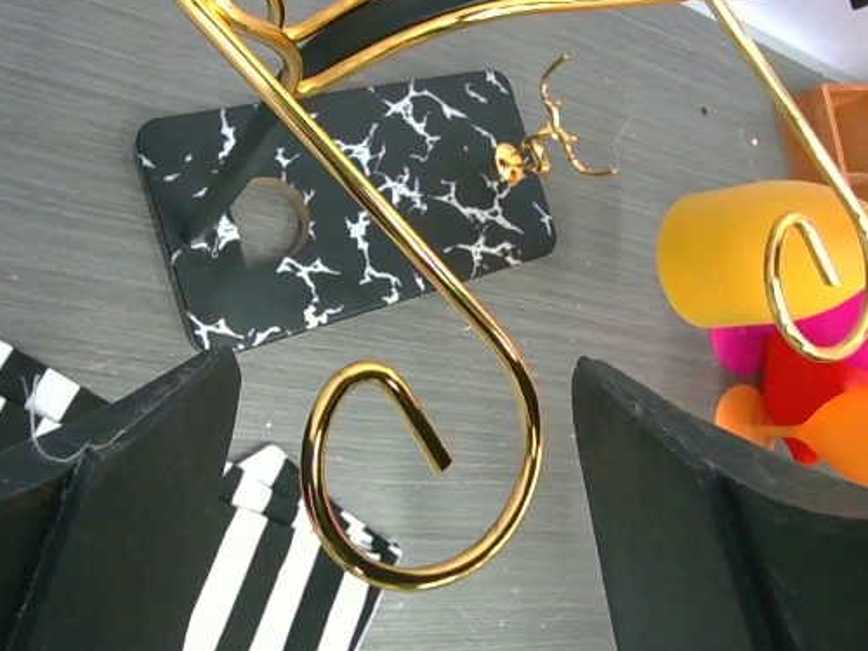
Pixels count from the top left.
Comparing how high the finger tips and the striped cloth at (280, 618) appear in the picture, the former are higher.
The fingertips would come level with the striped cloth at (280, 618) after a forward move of 0.016 meters.
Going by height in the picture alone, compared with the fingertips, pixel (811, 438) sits lower.
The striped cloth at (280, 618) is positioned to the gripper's left.
